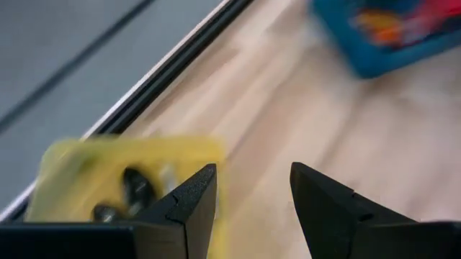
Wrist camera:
How far does the TCP still need to travel forward to reach the level of the dark spoons at (135, 188)?
Answer: 13.2 centimeters.
What lateral and vertical jog brings the TCP onto the line toward the dark spoons at (135, 188)?
Answer: Left 12.3 centimeters; down 9.7 centimeters.
